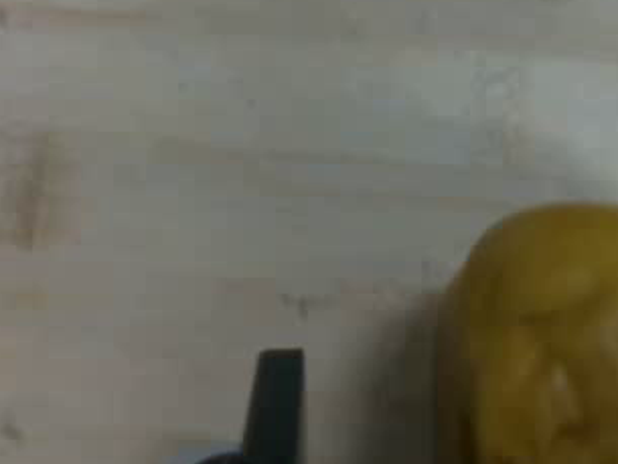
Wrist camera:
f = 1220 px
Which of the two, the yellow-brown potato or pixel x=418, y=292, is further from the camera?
pixel x=418, y=292

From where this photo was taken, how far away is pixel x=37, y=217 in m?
0.234 m

